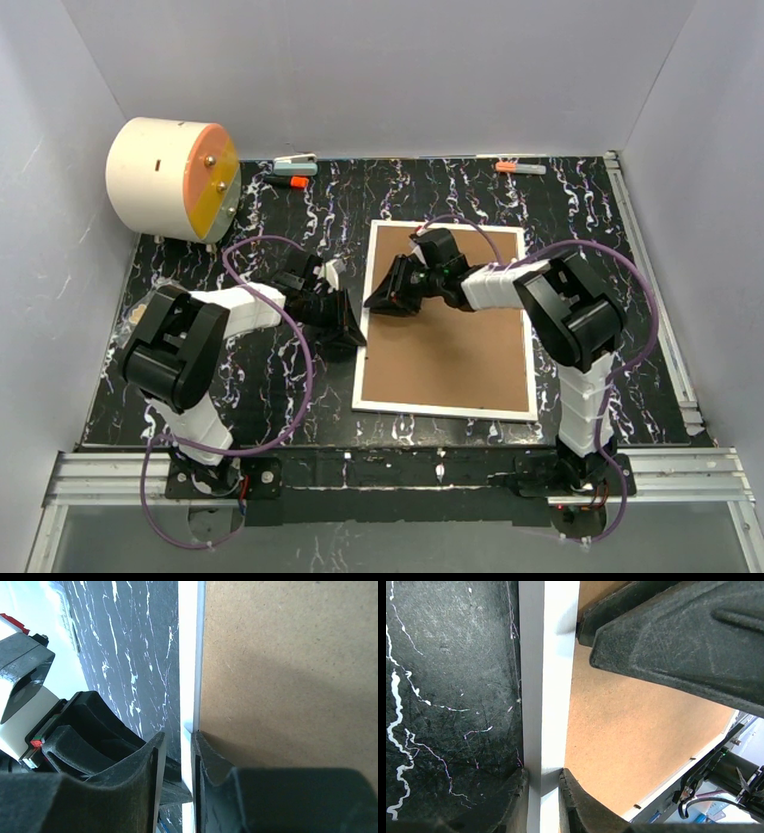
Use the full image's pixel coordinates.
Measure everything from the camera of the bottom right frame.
Along the gripper's pointing direction, how far is the fingertip plane from the white strip located at (549, 677) in mm? Leave out the unit.

6

For alignment with the white strip located at (549, 677), what lateral step should the arm take in mm?

right 4

